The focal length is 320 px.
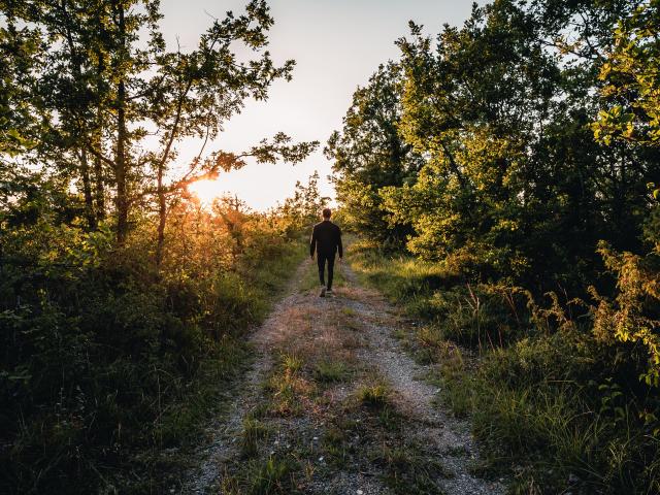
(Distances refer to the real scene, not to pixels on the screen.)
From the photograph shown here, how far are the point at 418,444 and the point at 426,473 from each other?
477mm

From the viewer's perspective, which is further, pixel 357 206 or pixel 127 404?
pixel 357 206

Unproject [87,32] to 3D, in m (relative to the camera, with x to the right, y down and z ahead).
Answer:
(-4.70, -4.16, 6.22)

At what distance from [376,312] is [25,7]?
1032cm

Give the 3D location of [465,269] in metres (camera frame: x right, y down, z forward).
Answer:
(4.12, 0.67, 9.77)

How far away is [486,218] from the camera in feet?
29.6

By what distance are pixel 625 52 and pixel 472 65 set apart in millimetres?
6294

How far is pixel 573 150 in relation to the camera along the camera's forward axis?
7.57 m

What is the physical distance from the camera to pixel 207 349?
20.9 ft

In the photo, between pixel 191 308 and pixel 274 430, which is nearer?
pixel 274 430

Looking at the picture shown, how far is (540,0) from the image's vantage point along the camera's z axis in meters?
8.43

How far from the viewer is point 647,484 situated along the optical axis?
3029 mm

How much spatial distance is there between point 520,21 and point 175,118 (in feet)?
30.9

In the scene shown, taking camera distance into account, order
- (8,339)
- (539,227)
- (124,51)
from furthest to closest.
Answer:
(539,227)
(124,51)
(8,339)

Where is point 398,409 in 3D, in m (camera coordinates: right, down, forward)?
(1.01, 2.39, 4.73)

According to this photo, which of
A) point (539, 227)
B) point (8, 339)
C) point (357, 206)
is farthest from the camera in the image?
point (357, 206)

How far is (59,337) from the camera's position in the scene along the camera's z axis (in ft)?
14.1

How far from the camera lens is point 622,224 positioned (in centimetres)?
745

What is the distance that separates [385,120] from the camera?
71.8 ft

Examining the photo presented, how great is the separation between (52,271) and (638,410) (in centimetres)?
734

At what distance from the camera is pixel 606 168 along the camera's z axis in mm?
7859

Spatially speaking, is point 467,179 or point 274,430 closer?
point 274,430

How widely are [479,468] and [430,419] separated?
102cm
